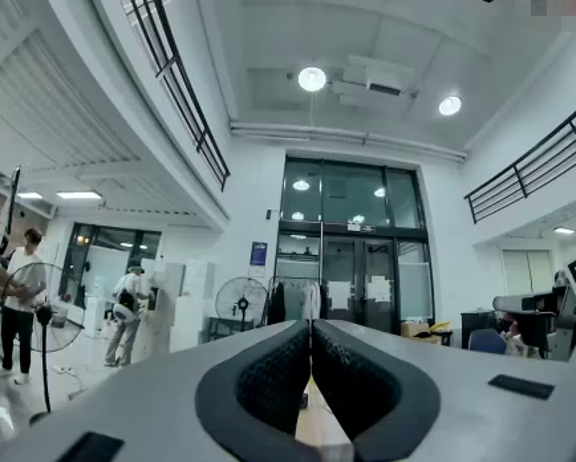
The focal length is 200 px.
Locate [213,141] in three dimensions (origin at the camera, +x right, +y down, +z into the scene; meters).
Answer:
(-1.431, -1.667, 3.509)

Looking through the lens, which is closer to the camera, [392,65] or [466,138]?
[392,65]

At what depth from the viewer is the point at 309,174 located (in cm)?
514.2

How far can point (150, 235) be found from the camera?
4.60 m

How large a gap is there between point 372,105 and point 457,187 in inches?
139.48

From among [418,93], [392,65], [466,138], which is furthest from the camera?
[466,138]

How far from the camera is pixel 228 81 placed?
3.56 meters

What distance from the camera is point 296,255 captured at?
4415 millimetres

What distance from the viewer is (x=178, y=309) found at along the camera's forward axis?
10.639 ft

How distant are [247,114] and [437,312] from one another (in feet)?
23.49

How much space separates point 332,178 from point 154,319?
16.672 feet

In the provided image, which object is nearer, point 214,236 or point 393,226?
point 214,236

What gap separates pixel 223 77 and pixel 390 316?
6.33m

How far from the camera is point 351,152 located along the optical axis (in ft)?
16.00

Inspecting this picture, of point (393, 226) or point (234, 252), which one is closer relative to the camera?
point (234, 252)

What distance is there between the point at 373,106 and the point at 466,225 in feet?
13.82

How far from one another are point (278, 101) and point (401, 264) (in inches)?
211.88

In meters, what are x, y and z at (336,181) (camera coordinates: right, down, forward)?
(1.273, -1.325, 5.111)

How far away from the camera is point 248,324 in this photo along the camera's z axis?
334.3cm

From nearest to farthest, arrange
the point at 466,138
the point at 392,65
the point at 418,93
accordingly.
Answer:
the point at 392,65 < the point at 418,93 < the point at 466,138

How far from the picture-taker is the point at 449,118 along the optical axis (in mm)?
4193

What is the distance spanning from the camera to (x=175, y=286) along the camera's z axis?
3.43m

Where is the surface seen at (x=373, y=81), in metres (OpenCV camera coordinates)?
(1.579, -2.871, 3.071)
